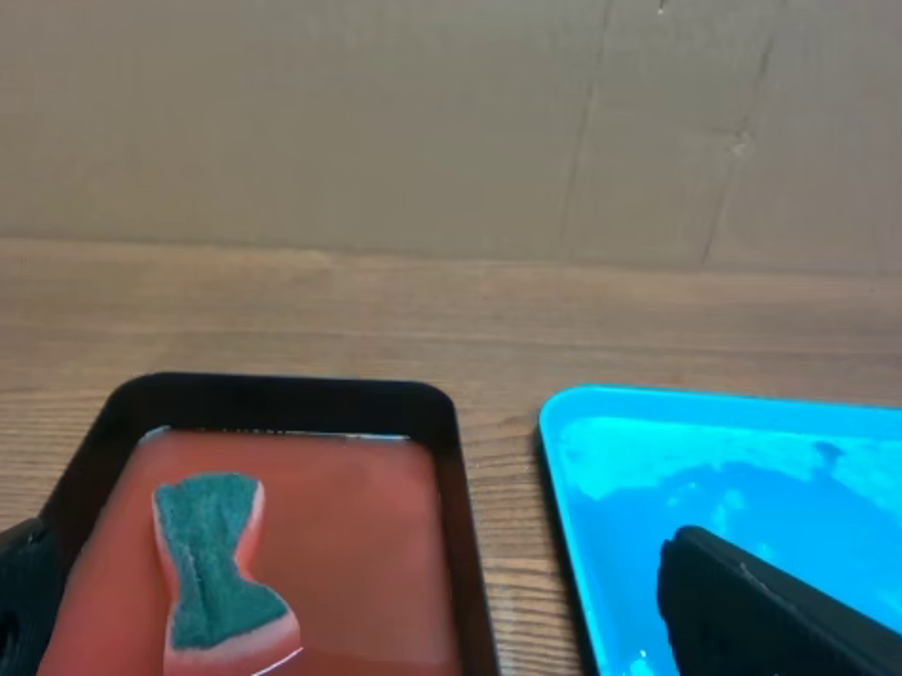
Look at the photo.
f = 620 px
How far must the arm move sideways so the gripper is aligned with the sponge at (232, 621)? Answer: 49 millimetres left or so.
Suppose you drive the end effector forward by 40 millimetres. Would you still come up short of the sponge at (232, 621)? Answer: yes
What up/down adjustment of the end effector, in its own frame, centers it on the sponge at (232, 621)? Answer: Should be 127 millimetres down.
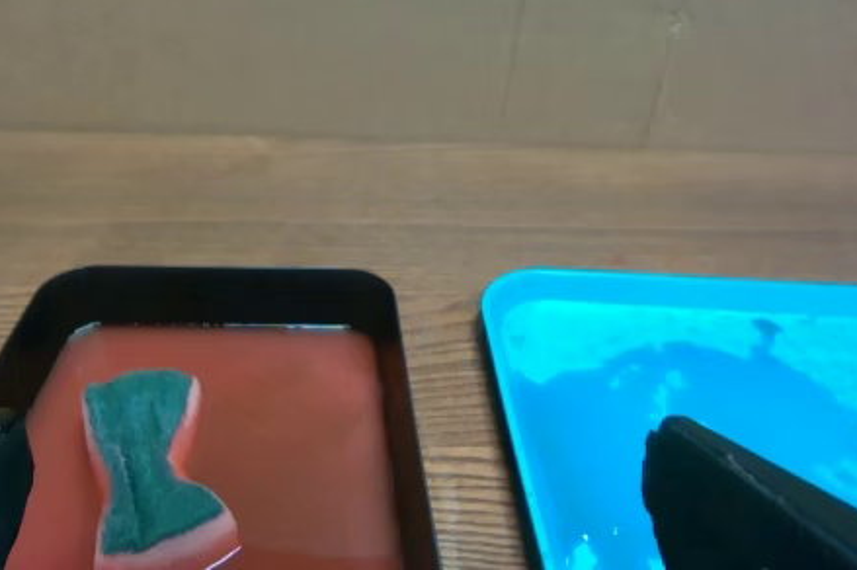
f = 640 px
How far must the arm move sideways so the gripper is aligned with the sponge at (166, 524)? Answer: 62 millimetres left or so.
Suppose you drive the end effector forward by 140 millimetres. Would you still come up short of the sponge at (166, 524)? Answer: no
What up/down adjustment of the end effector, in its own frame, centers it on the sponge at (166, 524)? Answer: Should be 128 millimetres down.
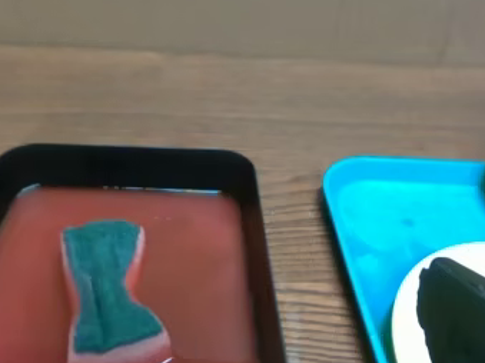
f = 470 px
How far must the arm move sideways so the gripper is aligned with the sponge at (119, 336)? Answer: 38 millimetres left or so.
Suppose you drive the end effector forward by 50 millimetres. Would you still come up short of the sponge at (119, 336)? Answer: yes
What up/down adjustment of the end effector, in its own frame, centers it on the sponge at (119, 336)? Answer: Should be 129 millimetres down.
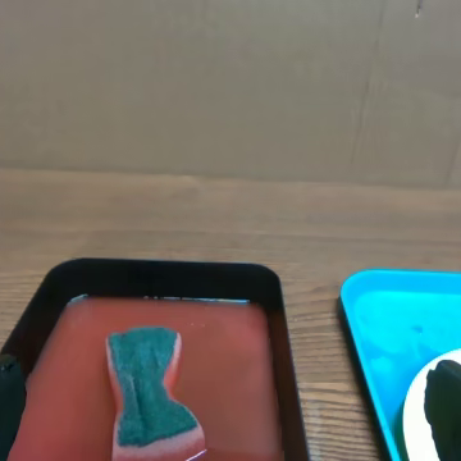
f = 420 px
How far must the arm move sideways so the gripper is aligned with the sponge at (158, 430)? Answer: 38 millimetres left or so.
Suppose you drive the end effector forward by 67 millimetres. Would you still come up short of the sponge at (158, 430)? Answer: yes
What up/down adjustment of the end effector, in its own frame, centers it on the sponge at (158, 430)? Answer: Should be 129 millimetres down.
